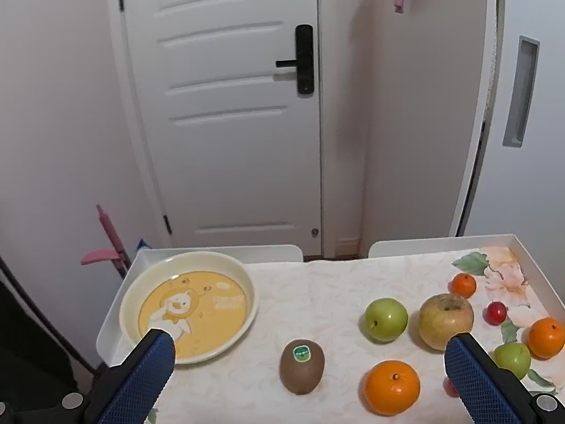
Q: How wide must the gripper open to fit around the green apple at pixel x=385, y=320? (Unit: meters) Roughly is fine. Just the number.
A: 0.06
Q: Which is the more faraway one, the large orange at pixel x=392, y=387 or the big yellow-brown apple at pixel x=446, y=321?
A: big yellow-brown apple
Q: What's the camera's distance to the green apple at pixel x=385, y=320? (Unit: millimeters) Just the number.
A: 361
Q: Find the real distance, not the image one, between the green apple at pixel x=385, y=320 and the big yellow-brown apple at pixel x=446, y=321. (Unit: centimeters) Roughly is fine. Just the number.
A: 7
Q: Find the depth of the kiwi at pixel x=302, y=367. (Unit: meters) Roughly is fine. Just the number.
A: 0.32
